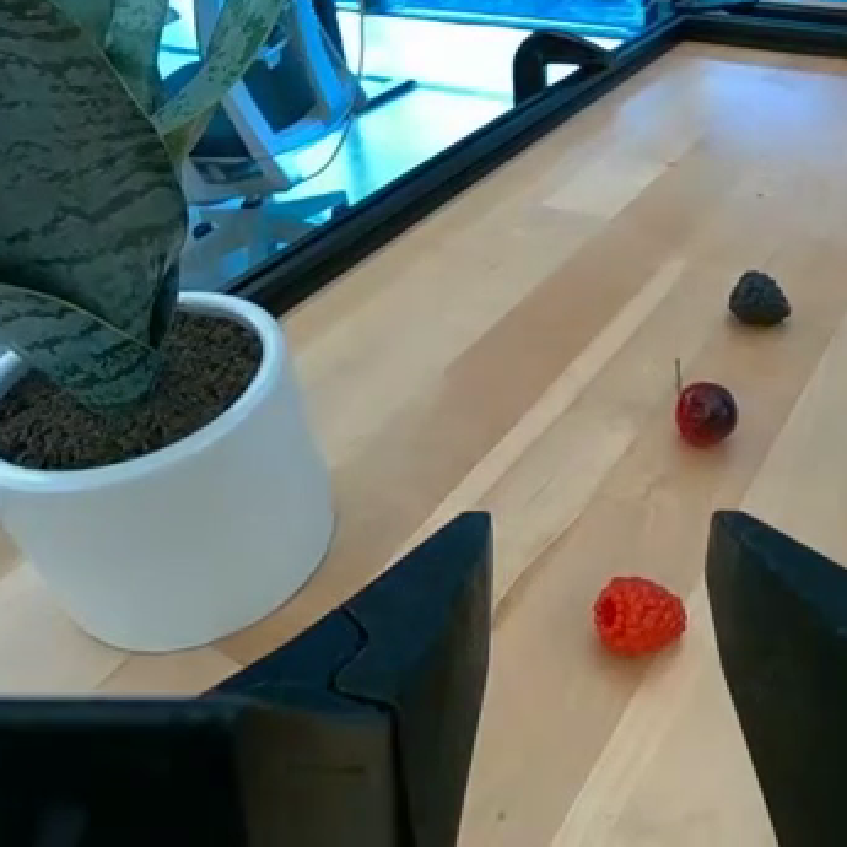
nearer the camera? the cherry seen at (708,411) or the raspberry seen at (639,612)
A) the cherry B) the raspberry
B) the raspberry

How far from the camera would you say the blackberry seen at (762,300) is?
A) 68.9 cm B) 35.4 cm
B) 35.4 cm

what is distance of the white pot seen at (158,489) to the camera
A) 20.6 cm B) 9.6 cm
A) 20.6 cm

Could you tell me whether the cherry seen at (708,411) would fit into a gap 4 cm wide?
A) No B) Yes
B) Yes

